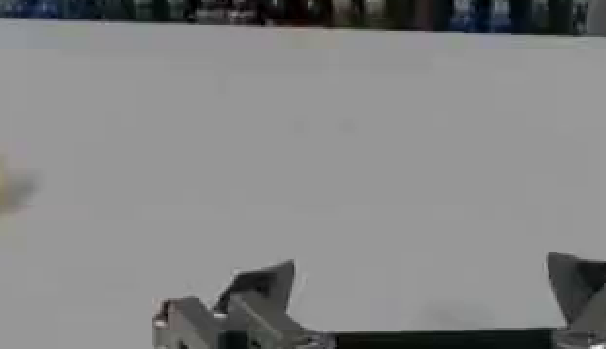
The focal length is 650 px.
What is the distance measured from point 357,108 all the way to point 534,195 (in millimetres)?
152

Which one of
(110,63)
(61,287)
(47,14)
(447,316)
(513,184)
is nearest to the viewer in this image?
(447,316)

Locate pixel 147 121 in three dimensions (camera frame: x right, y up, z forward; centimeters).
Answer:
(-10.4, 3.7, 46.5)

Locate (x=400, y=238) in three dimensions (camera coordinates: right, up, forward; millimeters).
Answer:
(52, -34, 340)

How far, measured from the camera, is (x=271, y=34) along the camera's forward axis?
59.4cm

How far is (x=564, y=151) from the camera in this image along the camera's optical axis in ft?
1.31

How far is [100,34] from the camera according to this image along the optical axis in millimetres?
615

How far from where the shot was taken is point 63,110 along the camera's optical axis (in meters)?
0.49

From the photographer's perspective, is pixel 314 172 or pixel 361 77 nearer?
pixel 314 172

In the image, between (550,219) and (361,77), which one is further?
(361,77)

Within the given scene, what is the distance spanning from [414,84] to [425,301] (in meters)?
0.23

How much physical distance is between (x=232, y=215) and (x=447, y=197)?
12.1 cm

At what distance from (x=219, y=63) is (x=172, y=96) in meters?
0.07

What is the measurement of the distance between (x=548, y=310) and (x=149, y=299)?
18.5 cm

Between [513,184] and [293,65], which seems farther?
[293,65]

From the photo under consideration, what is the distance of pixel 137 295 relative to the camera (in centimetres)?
32.1

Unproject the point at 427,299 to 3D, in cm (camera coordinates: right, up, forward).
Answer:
(5.9, -5.8, 30.1)

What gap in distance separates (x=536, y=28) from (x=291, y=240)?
1082 mm

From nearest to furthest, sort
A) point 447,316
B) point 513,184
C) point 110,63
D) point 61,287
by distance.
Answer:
point 447,316, point 61,287, point 513,184, point 110,63

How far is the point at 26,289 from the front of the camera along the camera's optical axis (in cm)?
33.0

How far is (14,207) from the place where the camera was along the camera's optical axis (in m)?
0.39

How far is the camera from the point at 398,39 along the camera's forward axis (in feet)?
1.87

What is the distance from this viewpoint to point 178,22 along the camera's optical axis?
142.8cm
